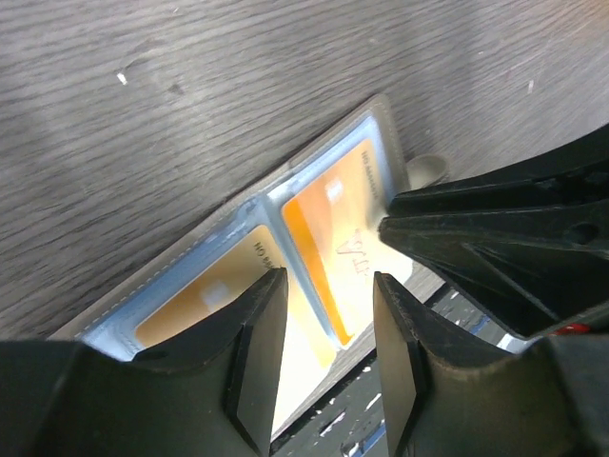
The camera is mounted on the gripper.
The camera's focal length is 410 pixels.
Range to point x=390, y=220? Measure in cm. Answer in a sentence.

I'd estimate 18.1 cm.

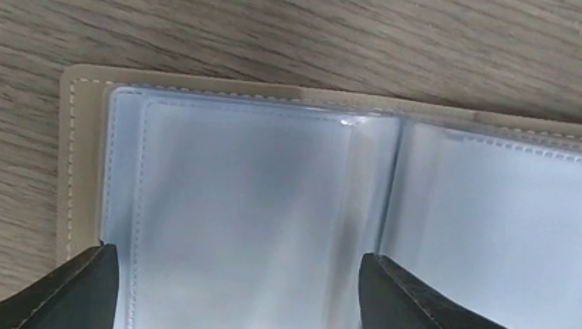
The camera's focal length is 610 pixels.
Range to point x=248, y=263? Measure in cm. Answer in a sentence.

I'd estimate 15.2 cm.

